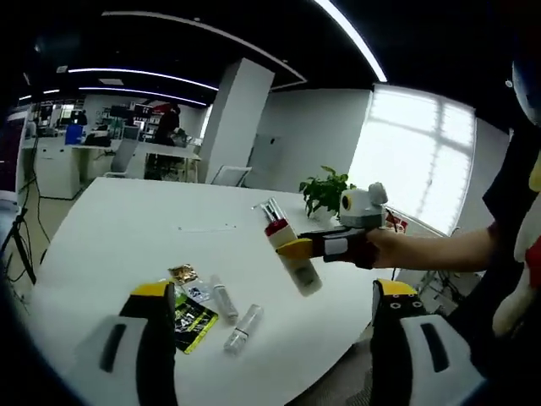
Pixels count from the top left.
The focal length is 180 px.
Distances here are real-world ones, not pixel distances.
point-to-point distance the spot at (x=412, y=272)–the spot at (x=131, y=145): 3.69 metres
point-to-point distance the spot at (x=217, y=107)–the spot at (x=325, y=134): 1.94 metres
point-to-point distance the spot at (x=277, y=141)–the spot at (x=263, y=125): 0.81 metres
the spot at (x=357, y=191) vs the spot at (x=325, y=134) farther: the spot at (x=325, y=134)
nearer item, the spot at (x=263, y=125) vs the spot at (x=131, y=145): the spot at (x=131, y=145)
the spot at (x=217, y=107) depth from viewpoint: 2.72 metres
